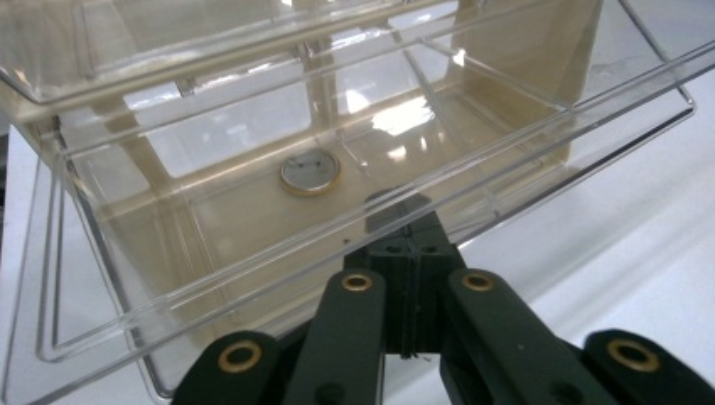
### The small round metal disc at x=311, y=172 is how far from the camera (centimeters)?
25.8 cm

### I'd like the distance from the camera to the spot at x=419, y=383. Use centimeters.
17.6 cm

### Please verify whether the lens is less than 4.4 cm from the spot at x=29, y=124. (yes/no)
no

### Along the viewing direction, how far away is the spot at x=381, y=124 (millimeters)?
295 mm

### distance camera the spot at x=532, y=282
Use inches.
8.2 in

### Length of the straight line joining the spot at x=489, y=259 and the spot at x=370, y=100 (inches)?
6.3 in

